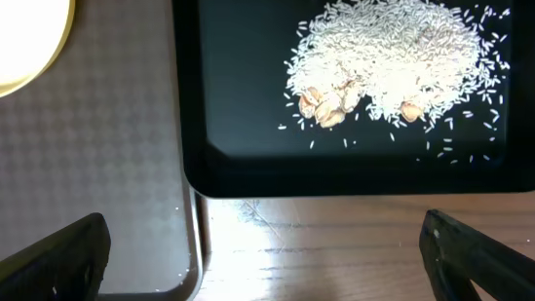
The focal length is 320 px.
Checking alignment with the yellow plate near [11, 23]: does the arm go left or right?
left
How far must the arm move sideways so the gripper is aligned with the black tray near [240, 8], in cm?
left 1.6
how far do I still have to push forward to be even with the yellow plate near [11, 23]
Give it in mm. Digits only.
213
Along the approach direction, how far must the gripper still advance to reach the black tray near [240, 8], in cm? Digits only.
20.5
